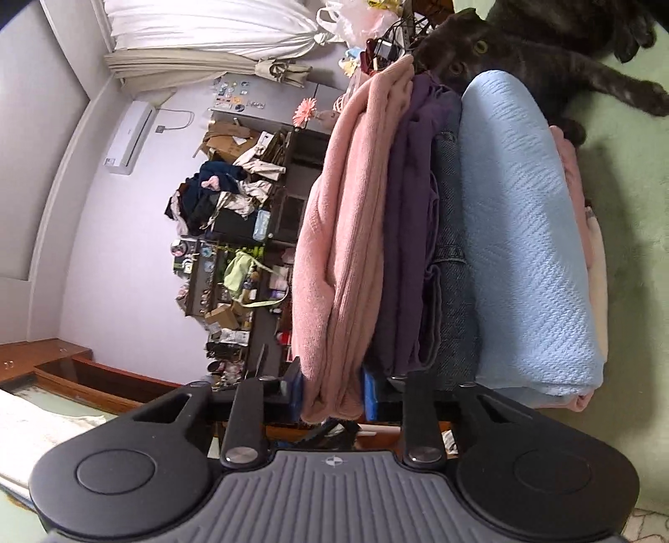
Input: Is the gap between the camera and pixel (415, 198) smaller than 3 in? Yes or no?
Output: No.
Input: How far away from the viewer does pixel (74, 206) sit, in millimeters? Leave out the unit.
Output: 1935
